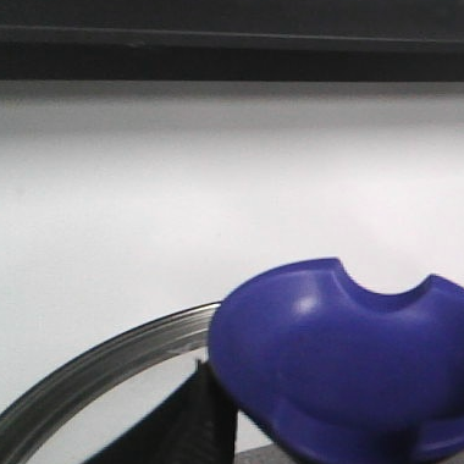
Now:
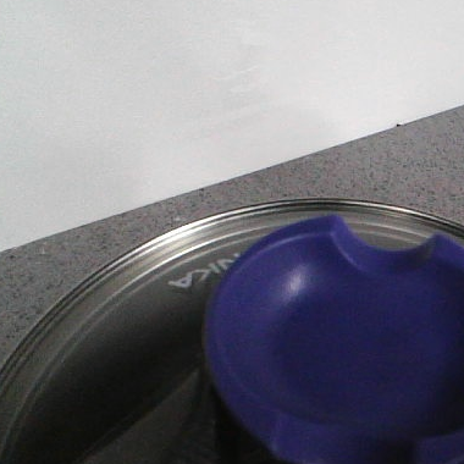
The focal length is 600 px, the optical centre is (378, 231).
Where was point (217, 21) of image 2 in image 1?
hidden
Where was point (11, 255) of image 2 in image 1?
hidden
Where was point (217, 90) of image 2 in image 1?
hidden
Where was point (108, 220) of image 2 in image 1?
hidden
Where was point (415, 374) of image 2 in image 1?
moved
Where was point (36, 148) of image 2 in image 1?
hidden
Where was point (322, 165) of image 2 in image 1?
out of view
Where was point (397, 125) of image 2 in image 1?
out of view
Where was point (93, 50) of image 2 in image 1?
hidden
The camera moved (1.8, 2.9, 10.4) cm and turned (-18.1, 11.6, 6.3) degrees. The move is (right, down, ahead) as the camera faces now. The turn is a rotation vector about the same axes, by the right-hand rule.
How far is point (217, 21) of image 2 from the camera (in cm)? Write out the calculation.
Match in image 1: hidden, so can't triangulate
Depth by eye ≈ 34.6 cm
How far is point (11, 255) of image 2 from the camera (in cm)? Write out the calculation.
Match in image 1: hidden, so can't triangulate
Depth by eye ≈ 35.6 cm
